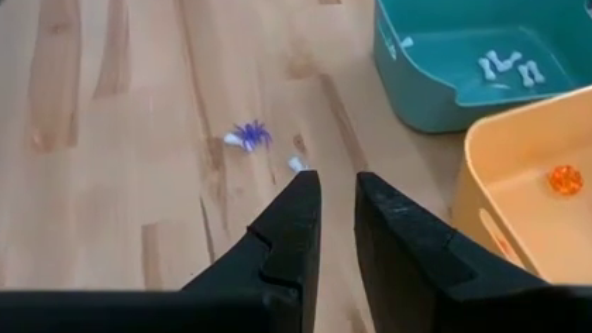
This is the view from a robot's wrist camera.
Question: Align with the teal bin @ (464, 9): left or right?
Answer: right

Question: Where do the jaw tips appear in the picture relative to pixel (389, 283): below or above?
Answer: above

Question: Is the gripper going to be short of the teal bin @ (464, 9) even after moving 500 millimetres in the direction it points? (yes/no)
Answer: no

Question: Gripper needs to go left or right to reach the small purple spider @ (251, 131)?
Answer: left

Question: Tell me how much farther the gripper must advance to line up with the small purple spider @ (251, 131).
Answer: 254 millimetres

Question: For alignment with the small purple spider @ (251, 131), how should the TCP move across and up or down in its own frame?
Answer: left 53 millimetres, down 86 millimetres

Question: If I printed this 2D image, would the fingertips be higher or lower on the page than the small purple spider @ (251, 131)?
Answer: lower

